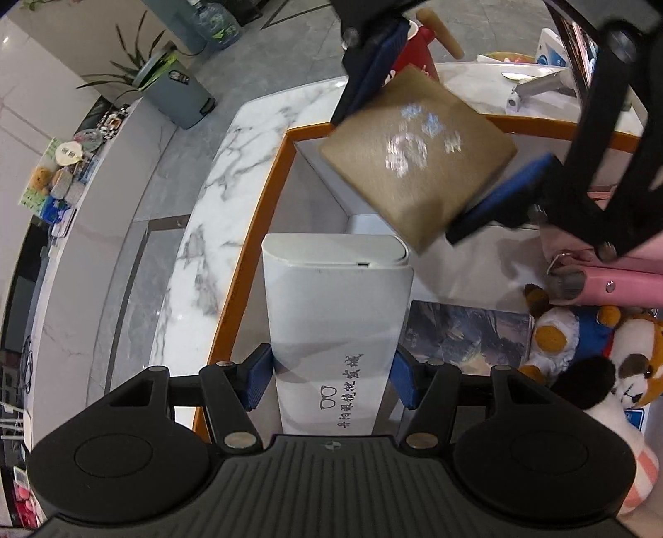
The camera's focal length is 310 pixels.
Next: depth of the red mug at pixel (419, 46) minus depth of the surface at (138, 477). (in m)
0.167 metres
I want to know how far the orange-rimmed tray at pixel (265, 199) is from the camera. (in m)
0.168 metres
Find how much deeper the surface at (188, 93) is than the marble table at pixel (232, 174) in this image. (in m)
0.858 metres
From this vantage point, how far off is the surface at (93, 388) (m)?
1.003 metres
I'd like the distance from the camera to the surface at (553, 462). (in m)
0.042 metres
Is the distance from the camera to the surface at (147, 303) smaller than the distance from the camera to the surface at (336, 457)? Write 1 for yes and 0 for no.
0
